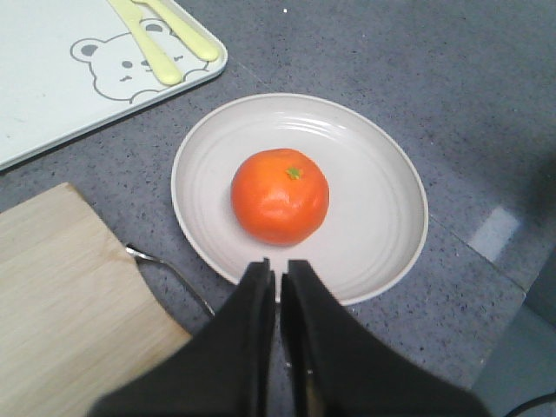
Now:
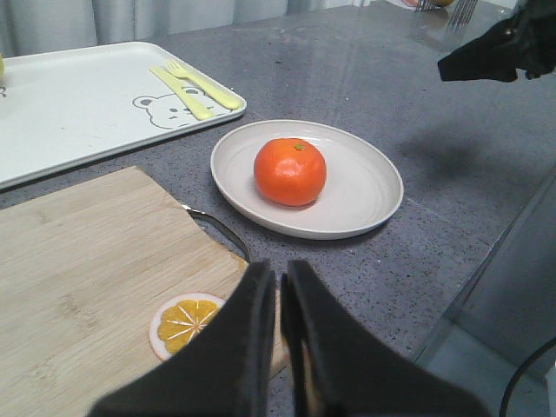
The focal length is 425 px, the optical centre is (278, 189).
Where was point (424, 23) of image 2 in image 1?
out of view
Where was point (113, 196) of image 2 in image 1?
[33, 243]
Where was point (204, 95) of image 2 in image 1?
[171, 34]
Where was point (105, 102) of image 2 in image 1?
[32, 52]
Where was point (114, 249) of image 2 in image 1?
[32, 345]
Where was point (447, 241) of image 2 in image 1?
[474, 288]
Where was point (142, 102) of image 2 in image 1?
[83, 49]
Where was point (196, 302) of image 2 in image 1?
out of view
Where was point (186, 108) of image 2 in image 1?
[144, 60]
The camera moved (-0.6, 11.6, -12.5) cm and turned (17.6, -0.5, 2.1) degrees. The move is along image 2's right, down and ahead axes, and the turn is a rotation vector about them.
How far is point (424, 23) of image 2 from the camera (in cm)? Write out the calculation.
Match in image 1: out of view, so can't triangulate
Depth ≈ 111.8 cm
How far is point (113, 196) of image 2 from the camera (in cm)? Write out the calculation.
Match in image 1: (33, 243)
Lens distortion: small
With the camera's turn undone = (33, 243) rotated by (-17.6, 0.5, -2.1) degrees = (19, 395)
Disparity in y = 395 - 196 = 199 px
Pixels from centre = 395 - 189 = 206 px
Depth = (focal length * move down - pixels from centre * move ahead) / disparity = (425 * 11.6 - 206 * (-12.5)) / 199 = (4930 - (-2575)) / 199 = 7505 / 199 = 37.7 cm
